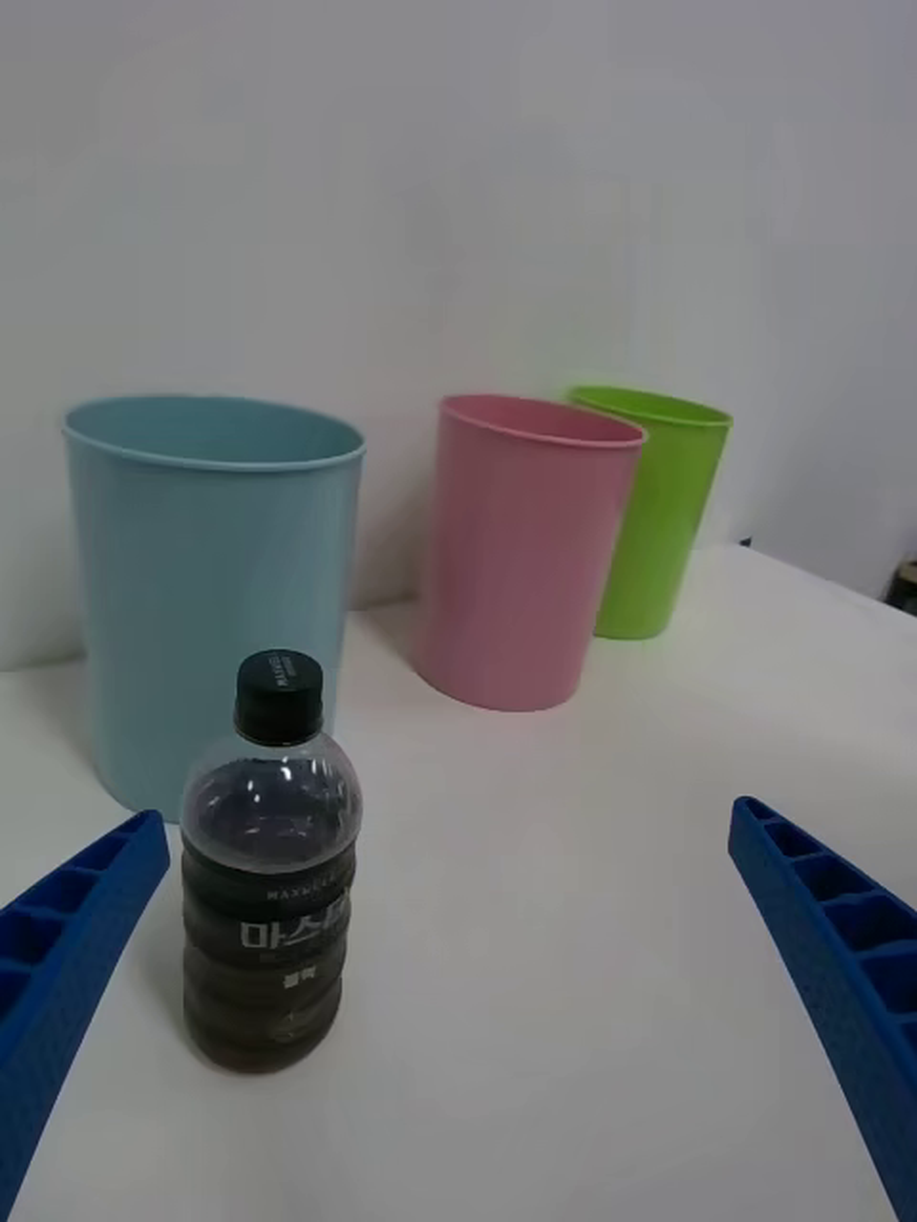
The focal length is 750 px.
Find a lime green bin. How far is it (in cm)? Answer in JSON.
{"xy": [652, 506], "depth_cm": 68.4}
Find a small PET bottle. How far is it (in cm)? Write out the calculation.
Location: (268, 896)
Edge pixels: (182, 862), (354, 862)
Size in pixels = 354 − 182 = 172 px
Actual size ≈ 6.3 cm
Depth = focal length × actual size / size in pixels = 750 × 6.3 / 172 = 27.5 cm
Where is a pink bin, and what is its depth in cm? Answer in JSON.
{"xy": [522, 545], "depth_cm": 54.1}
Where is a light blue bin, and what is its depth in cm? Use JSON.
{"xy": [209, 583], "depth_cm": 37.1}
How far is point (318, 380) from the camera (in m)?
0.608
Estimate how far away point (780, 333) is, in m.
0.949
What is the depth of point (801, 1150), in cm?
30.1
